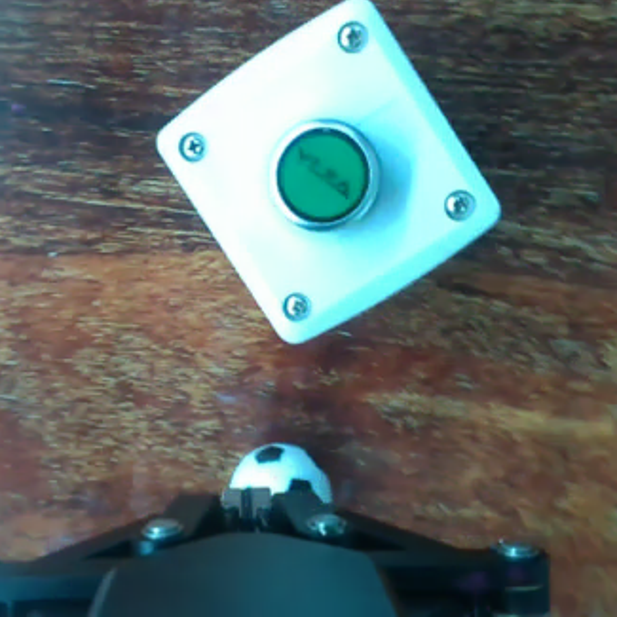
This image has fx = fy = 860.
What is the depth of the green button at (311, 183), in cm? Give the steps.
Physical span ≈ 2.5 cm
Edge pixels: (283, 204), (362, 148)
Span in the image = √((362 - 283)² + (204 - 148)²) = 97 px
Distance from the camera = focal length × physical span / span in the image = 860 × 2.5 / 97 = 22.2 cm
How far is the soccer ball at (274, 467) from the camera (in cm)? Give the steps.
Physical span ≈ 3.0 cm
Edge pixels: (239, 462), (327, 477)
Span in the image = √((327 - 239)² + (477 - 462)²) = 89 px
Distance from the camera = focal length × physical span / span in the image = 860 × 3.0 / 89 = 29.0 cm
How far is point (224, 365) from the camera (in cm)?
31.6
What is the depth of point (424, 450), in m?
0.311
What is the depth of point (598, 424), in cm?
30.2
